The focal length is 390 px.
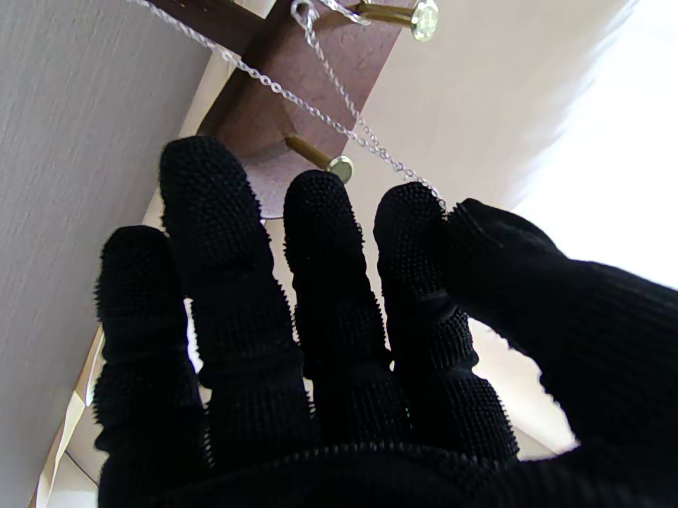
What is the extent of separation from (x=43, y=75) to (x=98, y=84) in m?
0.042

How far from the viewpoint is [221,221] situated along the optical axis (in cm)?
7.9

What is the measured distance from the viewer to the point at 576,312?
6.1 cm

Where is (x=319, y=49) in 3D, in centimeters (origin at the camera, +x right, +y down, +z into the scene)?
(-0.6, -6.3, 11.8)

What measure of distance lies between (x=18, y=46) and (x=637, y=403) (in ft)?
0.985

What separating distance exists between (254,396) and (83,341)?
0.436 meters

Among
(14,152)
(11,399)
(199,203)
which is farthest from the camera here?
(11,399)

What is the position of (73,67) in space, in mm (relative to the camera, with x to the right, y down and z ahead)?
(-170, -120, 245)

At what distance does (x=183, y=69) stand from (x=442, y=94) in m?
0.224

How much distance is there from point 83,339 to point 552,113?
49.7 cm

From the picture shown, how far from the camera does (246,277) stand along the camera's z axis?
0.268 feet

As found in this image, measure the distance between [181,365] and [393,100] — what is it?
0.280 metres

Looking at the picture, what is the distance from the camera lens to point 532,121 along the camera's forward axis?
28.5cm

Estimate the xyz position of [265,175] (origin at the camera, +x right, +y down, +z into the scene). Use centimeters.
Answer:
(-2.4, -2.6, 12.9)

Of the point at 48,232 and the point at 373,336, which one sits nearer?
the point at 373,336

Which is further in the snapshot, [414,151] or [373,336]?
[414,151]

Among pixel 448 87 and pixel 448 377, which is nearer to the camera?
pixel 448 377

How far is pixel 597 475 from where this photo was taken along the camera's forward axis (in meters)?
0.049

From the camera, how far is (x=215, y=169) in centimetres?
8.0

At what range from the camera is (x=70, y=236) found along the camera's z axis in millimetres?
326

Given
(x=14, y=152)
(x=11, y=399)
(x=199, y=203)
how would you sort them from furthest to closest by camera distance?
(x=11, y=399) > (x=14, y=152) > (x=199, y=203)

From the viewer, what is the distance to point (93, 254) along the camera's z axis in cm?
36.3

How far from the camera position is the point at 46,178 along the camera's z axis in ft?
0.898
